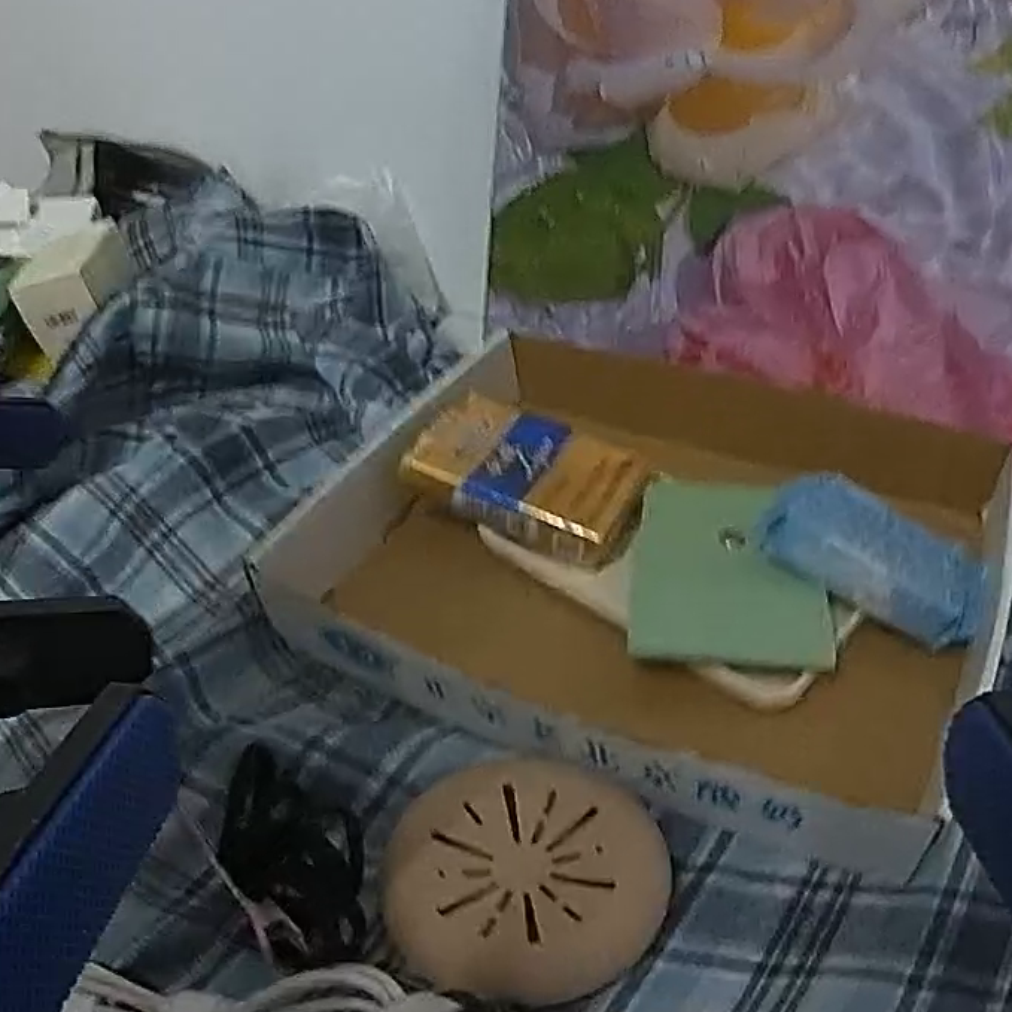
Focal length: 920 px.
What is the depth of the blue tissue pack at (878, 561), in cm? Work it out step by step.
True size ≈ 3.6 cm
Opposite edges: (854, 606), (904, 514)
Size in the image = sqrt((904 - 854)^2 + (606 - 514)^2) = 105 px
Distance from the camera = focal length * true size / size in the image = 920 * 3.6 / 105 = 31.5 cm
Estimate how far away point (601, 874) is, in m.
0.225
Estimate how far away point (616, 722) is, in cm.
28.9
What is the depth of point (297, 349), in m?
0.482
